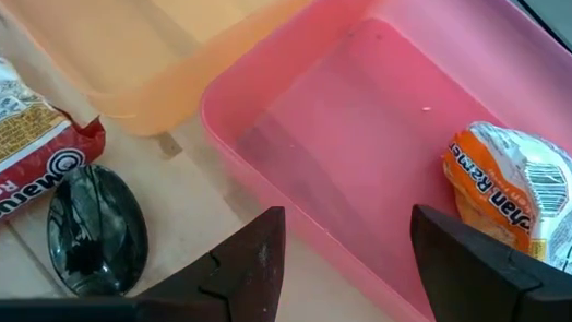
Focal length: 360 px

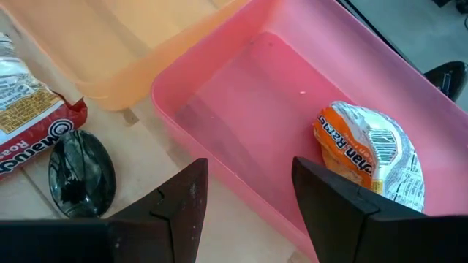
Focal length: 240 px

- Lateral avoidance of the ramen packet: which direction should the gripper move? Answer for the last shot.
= left
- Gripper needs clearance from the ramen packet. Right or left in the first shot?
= left
